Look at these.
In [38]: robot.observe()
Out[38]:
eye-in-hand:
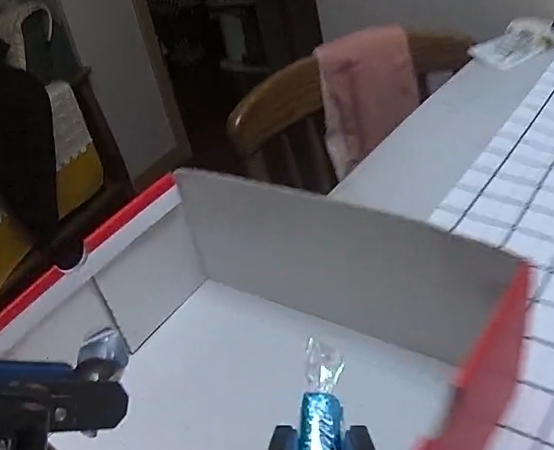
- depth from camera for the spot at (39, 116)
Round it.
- Approximately 1.6 m
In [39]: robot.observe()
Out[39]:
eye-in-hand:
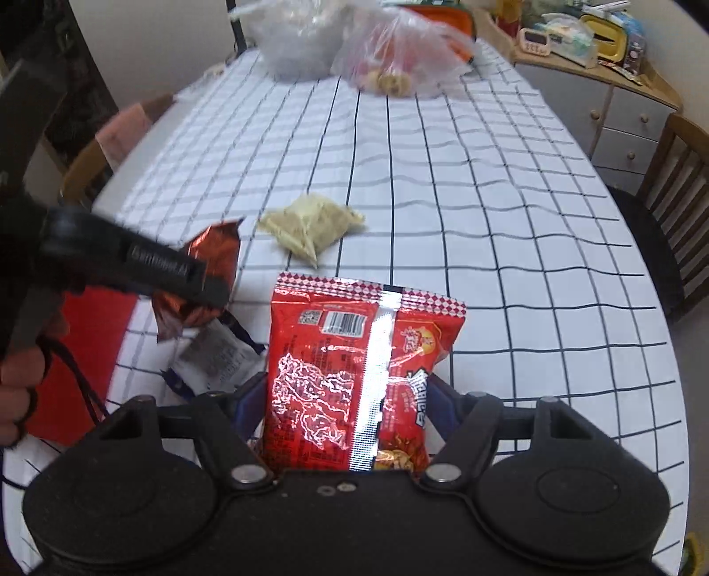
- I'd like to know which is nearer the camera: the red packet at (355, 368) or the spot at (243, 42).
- The red packet at (355, 368)
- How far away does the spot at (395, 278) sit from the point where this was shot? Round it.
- Approximately 0.3 m
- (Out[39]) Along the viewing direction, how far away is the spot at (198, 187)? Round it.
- Approximately 0.4 m
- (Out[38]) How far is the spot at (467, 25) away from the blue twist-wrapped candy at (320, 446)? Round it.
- Approximately 1.1 m
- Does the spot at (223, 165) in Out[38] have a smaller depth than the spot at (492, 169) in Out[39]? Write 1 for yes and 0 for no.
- 0
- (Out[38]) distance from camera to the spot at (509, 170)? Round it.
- Approximately 0.5 m
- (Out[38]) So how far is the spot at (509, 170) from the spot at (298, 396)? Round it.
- Approximately 0.3 m
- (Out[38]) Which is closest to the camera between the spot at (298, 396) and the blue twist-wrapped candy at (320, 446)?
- The blue twist-wrapped candy at (320, 446)
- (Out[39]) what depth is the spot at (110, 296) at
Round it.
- Approximately 0.3 m
